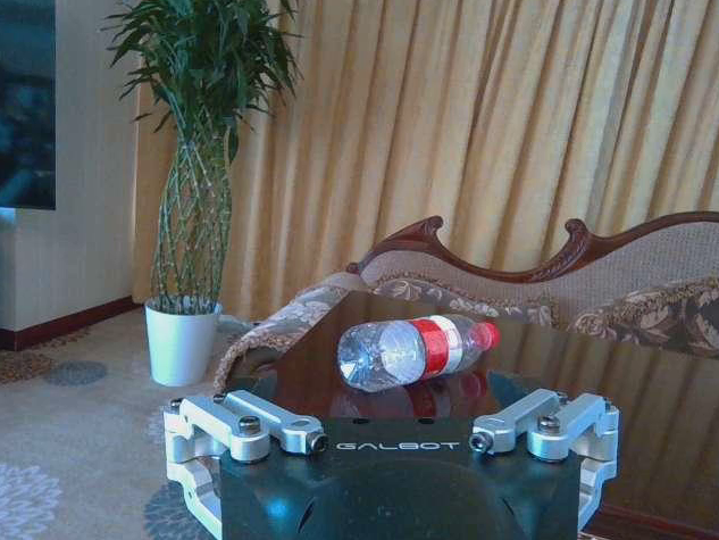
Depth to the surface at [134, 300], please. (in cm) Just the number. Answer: 278
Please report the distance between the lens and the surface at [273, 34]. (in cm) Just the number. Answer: 181
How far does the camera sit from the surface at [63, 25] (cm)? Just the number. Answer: 204
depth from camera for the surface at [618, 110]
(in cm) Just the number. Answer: 216
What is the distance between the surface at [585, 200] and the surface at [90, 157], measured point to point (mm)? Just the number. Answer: 2517
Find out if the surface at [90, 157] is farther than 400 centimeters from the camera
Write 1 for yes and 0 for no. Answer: 0
